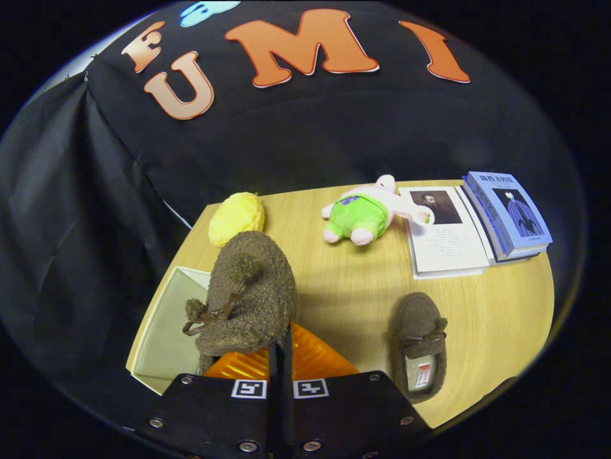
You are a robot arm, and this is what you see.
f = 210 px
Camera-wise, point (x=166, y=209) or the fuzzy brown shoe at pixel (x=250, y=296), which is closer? The fuzzy brown shoe at pixel (x=250, y=296)
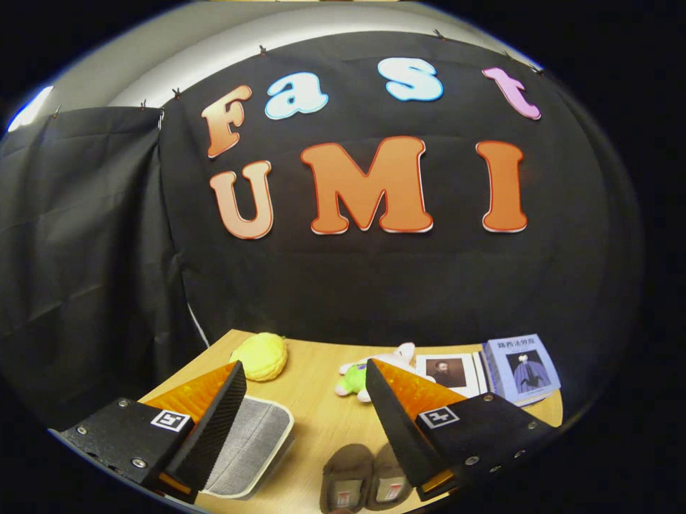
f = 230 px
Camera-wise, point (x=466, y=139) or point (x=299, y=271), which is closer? Point (x=466, y=139)
